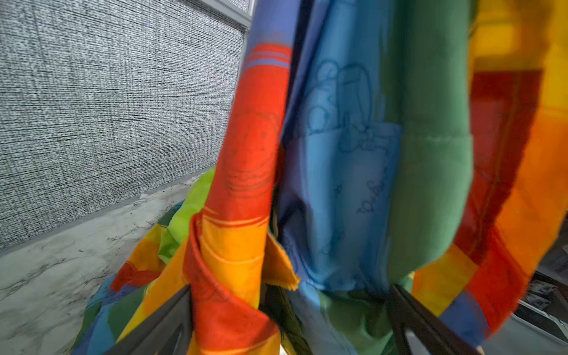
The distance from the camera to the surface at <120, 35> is 39 cm.
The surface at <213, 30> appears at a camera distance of 57 cm.
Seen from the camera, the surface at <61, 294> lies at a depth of 31 cm.
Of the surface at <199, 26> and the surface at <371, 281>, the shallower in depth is the surface at <371, 281>.
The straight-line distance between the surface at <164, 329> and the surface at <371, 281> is 8 cm.
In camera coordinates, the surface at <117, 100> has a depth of 43 cm.
